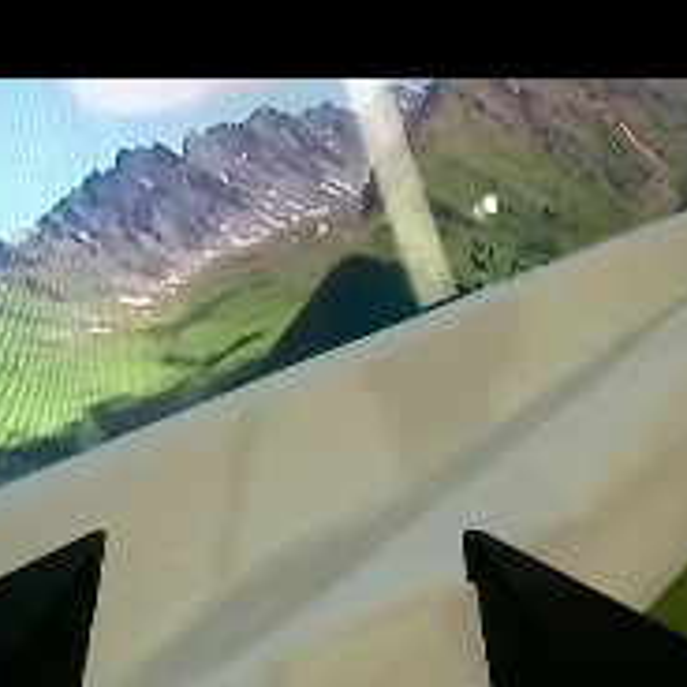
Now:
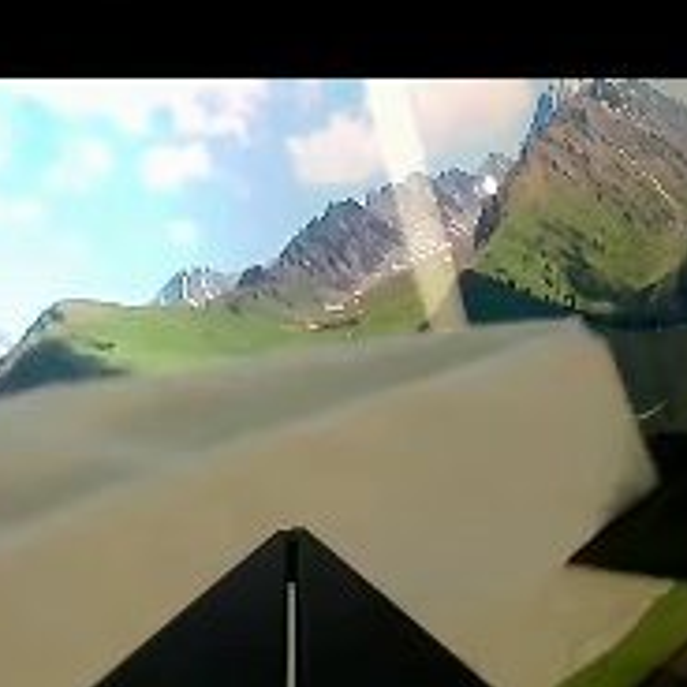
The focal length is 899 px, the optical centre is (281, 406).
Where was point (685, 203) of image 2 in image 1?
[669, 158]
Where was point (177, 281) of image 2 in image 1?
out of view
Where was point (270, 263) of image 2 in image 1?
[20, 236]
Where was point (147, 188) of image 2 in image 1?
out of view
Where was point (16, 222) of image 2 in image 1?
out of view
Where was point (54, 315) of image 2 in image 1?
out of view
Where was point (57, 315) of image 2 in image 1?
out of view
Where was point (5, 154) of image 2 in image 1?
out of view
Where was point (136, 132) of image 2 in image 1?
out of view
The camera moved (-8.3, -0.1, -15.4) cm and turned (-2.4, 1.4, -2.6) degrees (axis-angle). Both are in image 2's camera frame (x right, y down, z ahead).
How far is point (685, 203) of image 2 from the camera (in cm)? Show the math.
In image 1: (669, 158)
Lens distortion: small
With the camera's turn undone = (669, 158) rotated by (2.4, -1.4, 2.6) degrees = (659, 137)
Disparity in y = 137 - 203 = -66 px
Pixels from centre = 137 - 406 = -269 px
Depth = (focal length · move down - pixels from centre · move ahead) / disparity = (899 · (-0.1) - (-269) · (-15.4)) / (-66) = (-89.9 - 4142.6) / (-66) = -4232.5 / (-66) = 64.1 cm
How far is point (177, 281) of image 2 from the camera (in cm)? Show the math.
In image 1: out of view, so can't triangulate
Estimated depth ≈ 41.2 cm
